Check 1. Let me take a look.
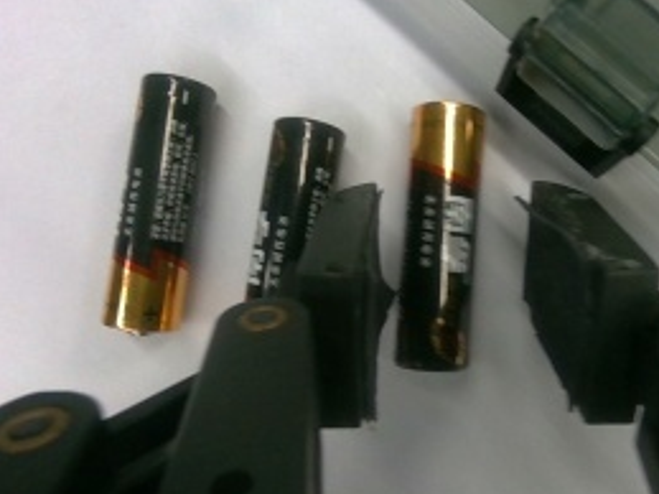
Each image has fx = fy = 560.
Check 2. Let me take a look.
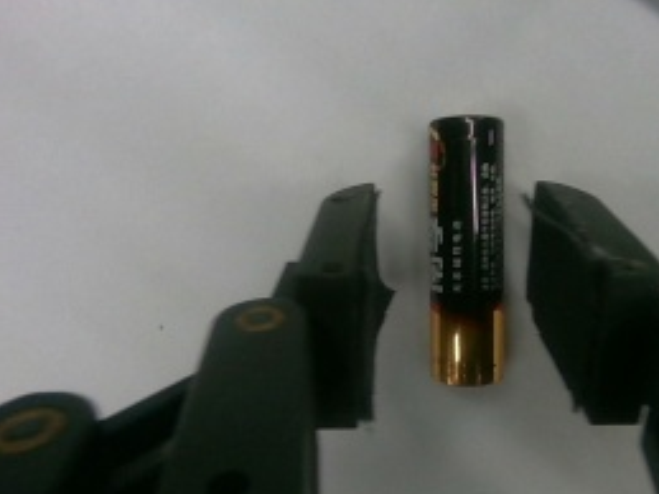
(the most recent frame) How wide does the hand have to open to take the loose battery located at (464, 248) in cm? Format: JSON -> {"value_cm": 1.3}
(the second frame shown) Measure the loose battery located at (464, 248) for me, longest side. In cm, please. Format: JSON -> {"value_cm": 4.9}
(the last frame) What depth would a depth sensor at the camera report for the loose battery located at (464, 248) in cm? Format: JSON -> {"value_cm": 10.0}
